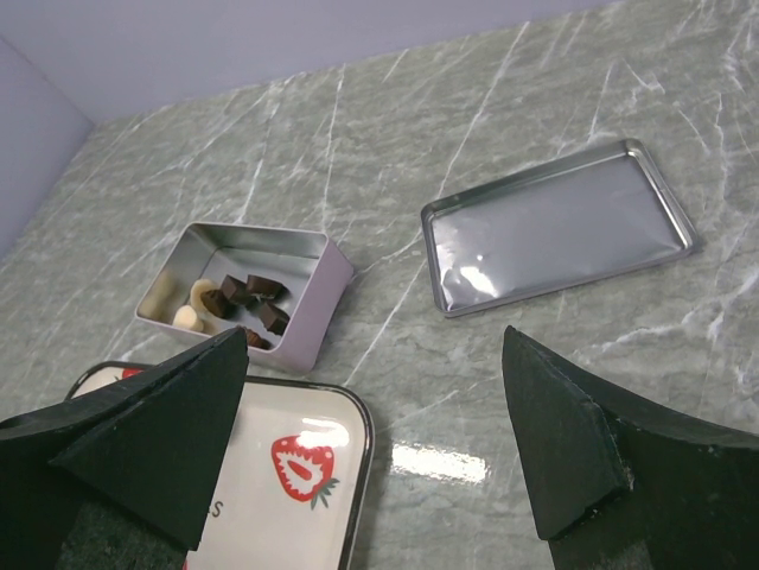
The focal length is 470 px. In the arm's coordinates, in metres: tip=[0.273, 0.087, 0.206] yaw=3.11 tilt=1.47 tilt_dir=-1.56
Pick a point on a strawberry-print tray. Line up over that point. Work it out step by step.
Strawberry-print tray: pixel (286, 507)
Where the gripper would land: (502, 469)
Error right in the picture ≈ -0.158 m
Error up in the picture ≈ -0.016 m
Picture right, in the arm's axes = (cos(yaw), sin(yaw)) = (cos(3.11), sin(3.11)) = (-1.000, 0.032)
Picture up, in the arm's axes = (-sin(yaw), cos(yaw)) = (-0.032, -1.000)
Move = error right × picture right + error up × picture up = -0.158 × (-1.000, 0.032) + (-0.016) × (-0.032, -1.000) = (0.159, 0.011) m
New position = tip + move = (0.273, 0.087) + (0.159, 0.011) = (0.432, 0.098) m
Distance to move = √(0.159² + 0.011²) = 0.159 m
Already lined up (within 0.02 m)? 0.159 ≥ 0.02, so no
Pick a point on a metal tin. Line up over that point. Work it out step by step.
Metal tin: pixel (304, 260)
Where the gripper would land: (502, 469)
Error right in the picture ≈ -0.168 m
Error up in the picture ≈ 0.207 m
Picture right, in the arm's axes = (cos(yaw), sin(yaw)) = (cos(3.11), sin(3.11)) = (-1.000, 0.032)
Picture up, in the arm's axes = (-sin(yaw), cos(yaw)) = (-0.032, -1.000)
Move = error right × picture right + error up × picture up = -0.168 × (-1.000, 0.032) + 0.207 × (-0.032, -1.000) = (0.161, -0.212) m
New position = tip + move = (0.273, 0.087) + (0.161, -0.212) = (0.434, -0.125) m
Distance to move = √(0.161² + (-0.212)²) = 0.266 m
Already lined up (within 0.02 m)? 0.266 ≥ 0.02, so no
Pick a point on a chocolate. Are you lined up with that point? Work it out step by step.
Chocolate: pixel (215, 302)
Where the gripper would land: (502, 469)
Error right in the picture ≈ -0.253 m
Error up in the picture ≈ 0.168 m
Picture right, in the arm's axes = (cos(yaw), sin(yaw)) = (cos(3.11), sin(3.11)) = (-1.000, 0.032)
Picture up, in the arm's axes = (-sin(yaw), cos(yaw)) = (-0.032, -1.000)
Move = error right × picture right + error up × picture up = -0.253 × (-1.000, 0.032) + 0.168 × (-0.032, -1.000) = (0.248, -0.176) m
New position = tip + move = (0.273, 0.087) + (0.248, -0.176) = (0.521, -0.089) m
Distance to move = √(0.248² + (-0.176)²) = 0.304 m
Lined up (within 0.02 m)? 0.304 ≥ 0.02, so no
